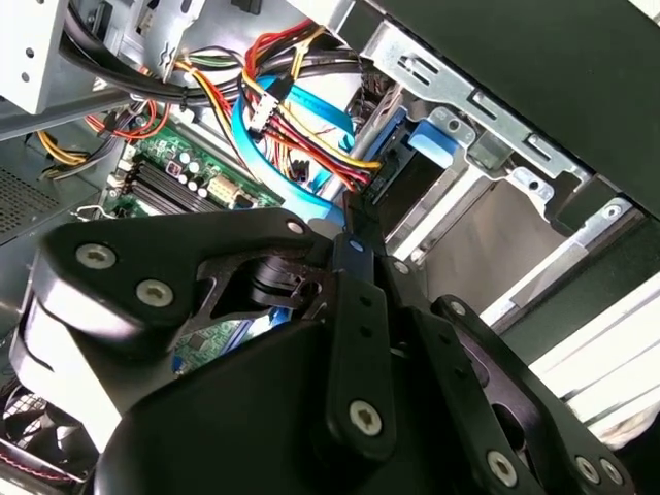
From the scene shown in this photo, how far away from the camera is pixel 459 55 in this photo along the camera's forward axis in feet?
0.375

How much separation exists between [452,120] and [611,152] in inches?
1.88

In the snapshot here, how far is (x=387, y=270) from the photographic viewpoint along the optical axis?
0.400 ft

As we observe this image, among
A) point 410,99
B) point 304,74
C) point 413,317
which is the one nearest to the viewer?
point 413,317

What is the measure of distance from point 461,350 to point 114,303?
0.072 meters

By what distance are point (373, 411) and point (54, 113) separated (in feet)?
0.790

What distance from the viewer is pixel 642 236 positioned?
0.424 ft

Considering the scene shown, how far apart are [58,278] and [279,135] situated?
0.336ft

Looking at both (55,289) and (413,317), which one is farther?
(413,317)

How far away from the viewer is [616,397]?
0.374 m

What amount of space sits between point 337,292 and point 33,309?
59 mm

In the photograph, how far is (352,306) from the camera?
0.297 feet

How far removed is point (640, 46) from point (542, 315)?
0.291 feet

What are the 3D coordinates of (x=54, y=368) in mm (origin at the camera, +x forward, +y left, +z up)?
(74, 50, -23)

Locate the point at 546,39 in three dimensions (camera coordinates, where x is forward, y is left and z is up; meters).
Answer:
(0.109, -0.059, 0.055)

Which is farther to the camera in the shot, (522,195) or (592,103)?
(522,195)

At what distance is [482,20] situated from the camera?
0.358 ft

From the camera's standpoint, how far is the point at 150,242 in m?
0.083

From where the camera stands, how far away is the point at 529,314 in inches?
5.90

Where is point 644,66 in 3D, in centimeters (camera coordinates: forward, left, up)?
(10.8, -8.4, 4.8)

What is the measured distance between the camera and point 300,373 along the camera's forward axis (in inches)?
3.01

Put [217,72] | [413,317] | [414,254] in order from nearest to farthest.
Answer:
1. [413,317]
2. [217,72]
3. [414,254]

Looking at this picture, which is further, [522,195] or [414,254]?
[414,254]
